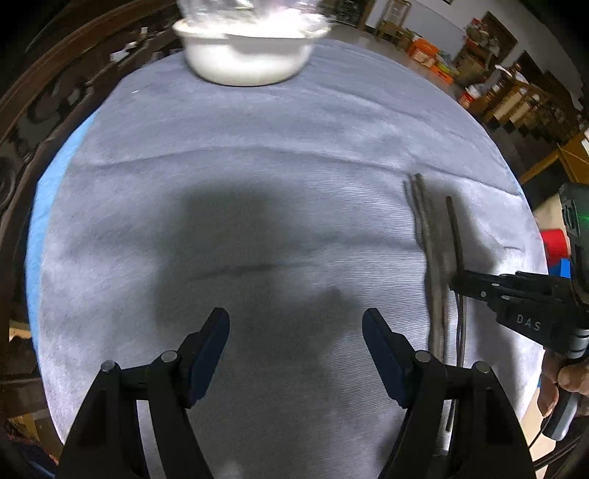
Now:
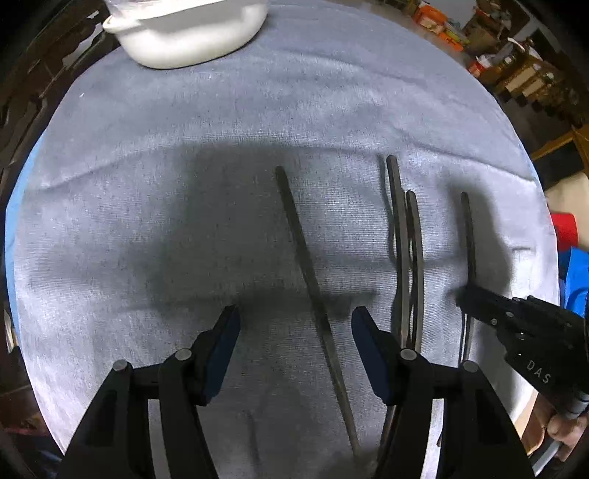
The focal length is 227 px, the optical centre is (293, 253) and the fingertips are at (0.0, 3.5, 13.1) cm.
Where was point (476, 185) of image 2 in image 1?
[471, 197]
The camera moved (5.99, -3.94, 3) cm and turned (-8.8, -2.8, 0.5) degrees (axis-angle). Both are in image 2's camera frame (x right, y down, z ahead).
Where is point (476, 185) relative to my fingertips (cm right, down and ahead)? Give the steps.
Match in image 1: (471, 197)
Lens distortion: large, but it mostly cancels out here
Without the rotation = (471, 197) rotated by (8.8, 2.8, -0.5) degrees = (499, 153)
Parallax in y = 153 - 185 = -32 px
Pixels from centre = 153 - 253 = -100 px
Depth = (focal length × move down - pixels from centre × move ahead) / parallax = (227 × (-3.94) - (-100) × 3) / (-32) = (-894.38 - (-300)) / (-32) = -594.38 / (-32) = 18.6 cm
Right of the camera ≈ 20.7 cm
Down from the camera ≈ -7.8 cm
From the fingertips = (right, down, depth) - fingertips = (20.7, -7.8, 18.6) - (0.0, 3.5, 13.1) = (20.7, -11.3, 5.5) cm
Between the fingers? no
